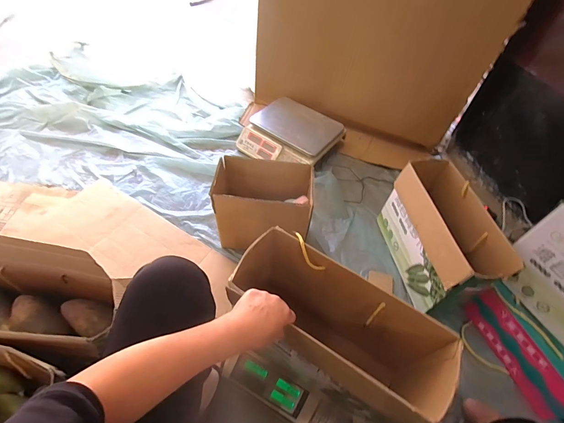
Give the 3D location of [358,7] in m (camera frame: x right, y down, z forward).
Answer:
(0.286, -0.766, 1.145)

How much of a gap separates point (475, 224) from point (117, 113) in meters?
1.426

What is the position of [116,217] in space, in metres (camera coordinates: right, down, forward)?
(-0.546, 0.021, 1.006)

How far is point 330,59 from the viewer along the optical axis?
1.259 m

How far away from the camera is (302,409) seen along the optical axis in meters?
0.686

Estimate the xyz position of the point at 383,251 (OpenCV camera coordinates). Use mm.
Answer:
(336, 133, 1011)

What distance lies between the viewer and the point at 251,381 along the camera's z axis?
0.708 meters

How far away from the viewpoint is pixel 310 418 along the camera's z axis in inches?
26.69

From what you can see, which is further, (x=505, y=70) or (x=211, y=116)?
(x=211, y=116)

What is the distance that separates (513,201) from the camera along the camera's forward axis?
1.073 m

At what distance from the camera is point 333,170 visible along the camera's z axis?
47.44 inches

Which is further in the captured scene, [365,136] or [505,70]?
[365,136]

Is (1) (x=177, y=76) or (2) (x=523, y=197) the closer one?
(2) (x=523, y=197)

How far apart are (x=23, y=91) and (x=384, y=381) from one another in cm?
184.3

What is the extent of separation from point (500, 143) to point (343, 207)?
0.611 meters

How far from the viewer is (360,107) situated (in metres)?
1.298

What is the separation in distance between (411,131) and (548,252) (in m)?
0.681

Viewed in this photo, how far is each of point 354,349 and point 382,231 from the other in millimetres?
462

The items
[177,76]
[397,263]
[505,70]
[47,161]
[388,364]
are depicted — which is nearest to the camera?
[388,364]

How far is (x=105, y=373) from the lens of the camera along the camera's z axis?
0.315 m

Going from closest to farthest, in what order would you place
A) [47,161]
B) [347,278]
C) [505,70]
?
1. [347,278]
2. [505,70]
3. [47,161]

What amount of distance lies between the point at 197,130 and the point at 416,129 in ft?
2.919

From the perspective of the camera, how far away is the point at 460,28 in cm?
102.3
